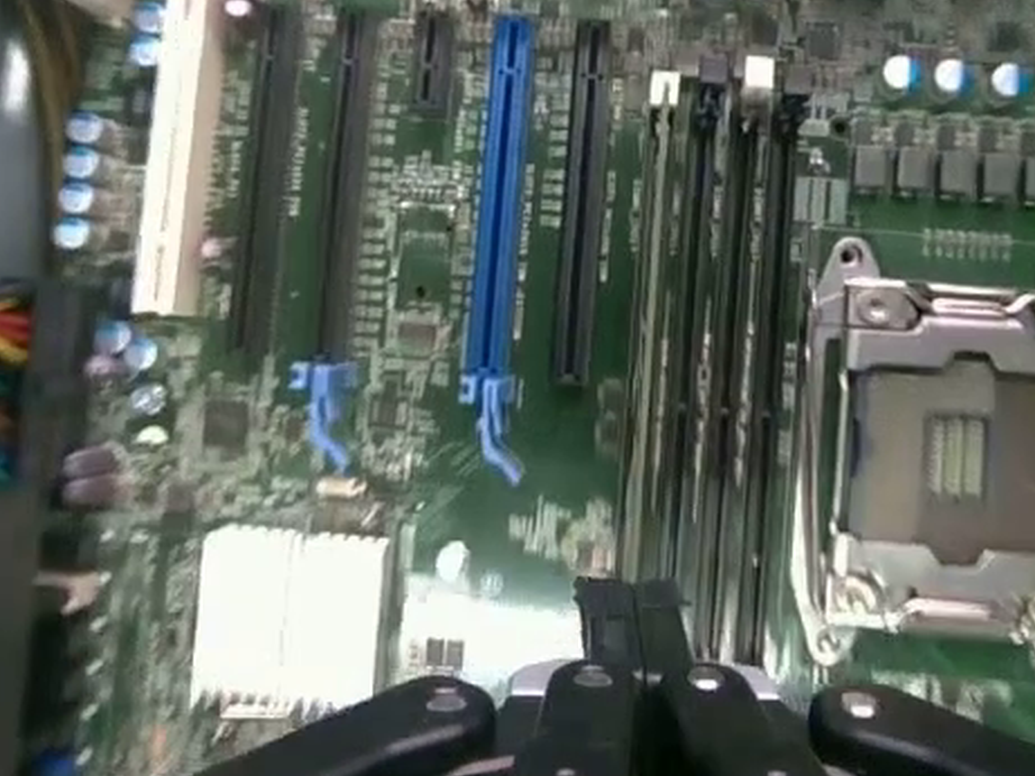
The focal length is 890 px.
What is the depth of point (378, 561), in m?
0.214
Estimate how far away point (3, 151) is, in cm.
21.6
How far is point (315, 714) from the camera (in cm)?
21.2
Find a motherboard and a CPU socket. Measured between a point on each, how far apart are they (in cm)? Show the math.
Motherboard: pixel (674, 225), depth ≈ 22.1 cm
CPU socket: pixel (959, 507), depth ≈ 21.1 cm
Difference in the image plane ≈ 9.6 cm
Depth difference = 22.1 - 21.1 = 1.0 cm
Distance = √(difference in the image plane² + depth difference²) = √(9.6² + 1.0²) = 9.7 cm
